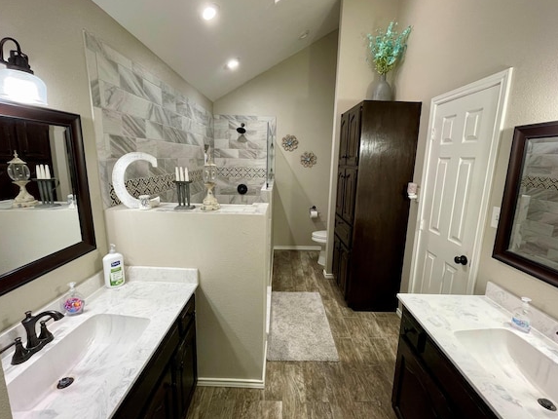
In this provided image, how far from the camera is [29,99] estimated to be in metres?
1.05

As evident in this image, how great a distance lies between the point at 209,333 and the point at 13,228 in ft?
4.14

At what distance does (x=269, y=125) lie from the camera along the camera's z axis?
427 centimetres

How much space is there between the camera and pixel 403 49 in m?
2.67

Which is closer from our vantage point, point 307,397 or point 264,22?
point 307,397

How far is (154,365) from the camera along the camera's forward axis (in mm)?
1164

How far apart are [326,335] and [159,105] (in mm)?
2655

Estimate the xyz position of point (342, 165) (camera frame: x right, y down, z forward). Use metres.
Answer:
(0.76, -0.53, 3.13)

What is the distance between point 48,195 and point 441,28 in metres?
2.94

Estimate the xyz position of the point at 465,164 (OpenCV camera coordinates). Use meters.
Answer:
(1.35, -0.33, 1.87)

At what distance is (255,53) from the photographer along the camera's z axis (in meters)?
3.25

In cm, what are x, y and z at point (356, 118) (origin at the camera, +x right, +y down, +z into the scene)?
(78, -92, 261)

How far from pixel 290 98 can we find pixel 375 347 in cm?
365

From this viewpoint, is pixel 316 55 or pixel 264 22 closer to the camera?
pixel 264 22

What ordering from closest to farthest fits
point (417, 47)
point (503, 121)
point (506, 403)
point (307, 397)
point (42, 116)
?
point (506, 403) → point (42, 116) → point (503, 121) → point (307, 397) → point (417, 47)

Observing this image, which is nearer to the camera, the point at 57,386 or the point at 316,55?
the point at 57,386

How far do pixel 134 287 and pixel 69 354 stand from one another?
0.49 m

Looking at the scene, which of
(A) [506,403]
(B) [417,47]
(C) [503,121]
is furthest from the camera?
(B) [417,47]

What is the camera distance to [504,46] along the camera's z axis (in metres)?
1.52

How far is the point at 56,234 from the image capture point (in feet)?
4.35

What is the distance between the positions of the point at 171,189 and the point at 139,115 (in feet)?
2.67

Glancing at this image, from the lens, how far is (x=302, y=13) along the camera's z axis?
9.42ft

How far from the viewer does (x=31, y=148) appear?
118 cm
